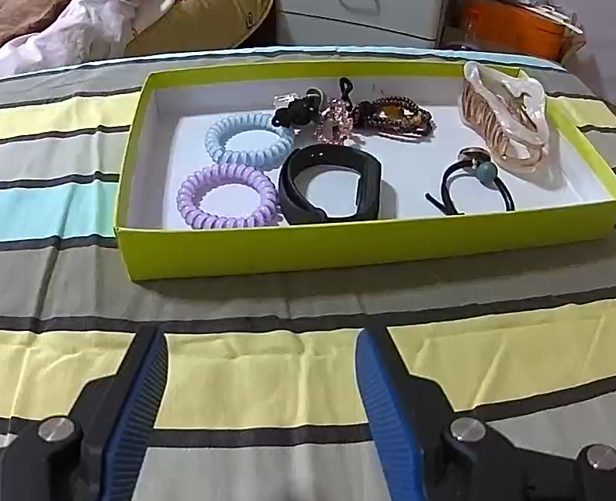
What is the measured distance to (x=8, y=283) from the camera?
206mm

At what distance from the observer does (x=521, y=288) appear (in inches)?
8.96

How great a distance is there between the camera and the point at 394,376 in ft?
0.323

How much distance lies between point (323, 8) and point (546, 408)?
101.3cm

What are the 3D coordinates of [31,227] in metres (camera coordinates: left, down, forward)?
(0.152, -0.010, 0.232)

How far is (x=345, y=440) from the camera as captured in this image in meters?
0.175

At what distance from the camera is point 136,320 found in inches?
7.94

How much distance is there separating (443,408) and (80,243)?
0.203m

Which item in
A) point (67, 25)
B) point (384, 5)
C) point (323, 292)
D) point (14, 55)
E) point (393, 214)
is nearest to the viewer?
point (323, 292)

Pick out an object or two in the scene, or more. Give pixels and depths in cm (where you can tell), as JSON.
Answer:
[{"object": "black wristband", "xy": [330, 185], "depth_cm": 26.6}, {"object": "bead", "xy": [487, 172], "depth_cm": 27.0}, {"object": "blue coil hair tie", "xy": [247, 138]}, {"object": "lime-green tray", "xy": [344, 251], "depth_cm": 21.8}, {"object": "striped cloth", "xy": [189, 441], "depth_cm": 16.9}, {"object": "purple coil hair tie", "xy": [226, 196]}]

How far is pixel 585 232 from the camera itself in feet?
0.802

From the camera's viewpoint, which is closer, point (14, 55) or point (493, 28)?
point (14, 55)

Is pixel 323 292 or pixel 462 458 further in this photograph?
pixel 323 292

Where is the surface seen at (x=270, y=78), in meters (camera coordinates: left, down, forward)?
(0.024, -0.115, 0.305)

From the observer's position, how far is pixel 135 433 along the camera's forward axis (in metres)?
0.087

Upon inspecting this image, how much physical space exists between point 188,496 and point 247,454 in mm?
28

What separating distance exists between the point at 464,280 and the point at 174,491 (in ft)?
0.534

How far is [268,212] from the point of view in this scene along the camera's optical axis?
23.8cm
